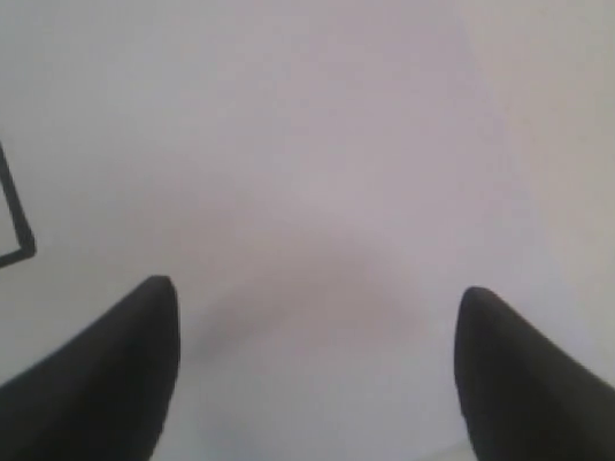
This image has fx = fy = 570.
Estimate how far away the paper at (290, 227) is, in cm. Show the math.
Actual size ≈ 12.9 cm
Edges: (35, 227), (540, 227)
Apparent size = 540 - 35 = 505 px
Depth = focal length * actual size / apparent size = 570 * 12.9 / 505 = 14.6 cm
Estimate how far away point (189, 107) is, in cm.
14.8
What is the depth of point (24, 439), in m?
0.063
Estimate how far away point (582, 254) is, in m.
0.147
